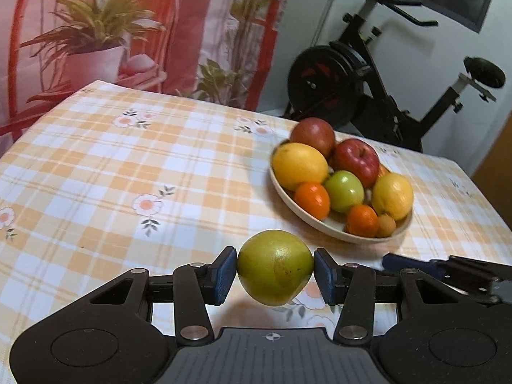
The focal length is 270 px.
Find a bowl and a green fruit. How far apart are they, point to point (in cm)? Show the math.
Bowl: at (304, 214), depth ≈ 25.8 cm
Green fruit: at (274, 277), depth ≈ 13.4 cm
Difference across the image ≈ 3.6 cm
Depth difference = 25.8 − 13.4 = 12.4 cm
Distance = √(difference across the image² + depth difference²) = √(3.6² + 12.4²) = 12.9 cm
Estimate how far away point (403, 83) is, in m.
1.289
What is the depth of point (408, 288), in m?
0.080
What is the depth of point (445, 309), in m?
0.062
